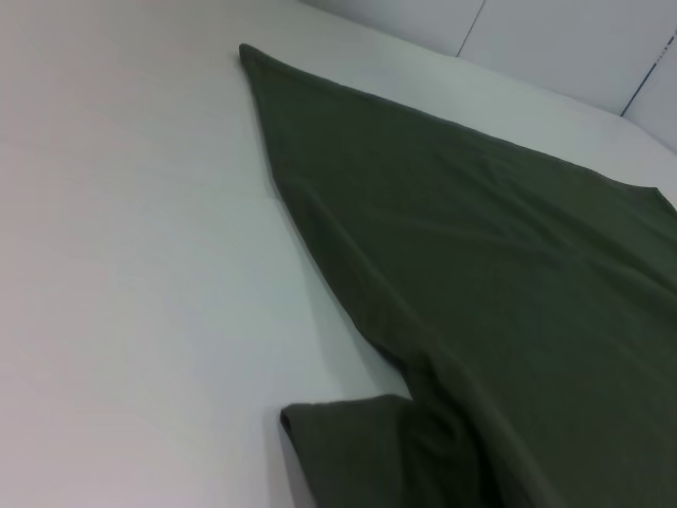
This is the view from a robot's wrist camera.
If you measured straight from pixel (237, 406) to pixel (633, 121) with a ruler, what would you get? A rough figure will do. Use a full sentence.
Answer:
The distance separating pixel (237, 406) and pixel (633, 121) is roughly 1104 millimeters.
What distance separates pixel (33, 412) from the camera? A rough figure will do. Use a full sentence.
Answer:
In this image, the depth of pixel (33, 412) is roughly 212 millimeters.
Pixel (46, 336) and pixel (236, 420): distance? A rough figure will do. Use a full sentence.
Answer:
The 3D distance between pixel (46, 336) and pixel (236, 420) comes to 77 millimeters.
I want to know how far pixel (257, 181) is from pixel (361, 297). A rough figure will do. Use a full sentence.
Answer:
A string stretched from pixel (257, 181) to pixel (361, 297) would measure 119 millimeters.
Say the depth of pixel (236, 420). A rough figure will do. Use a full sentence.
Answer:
From the lens, pixel (236, 420) is about 242 millimeters away.
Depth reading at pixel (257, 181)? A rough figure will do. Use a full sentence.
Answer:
The camera is separated from pixel (257, 181) by 409 millimeters.
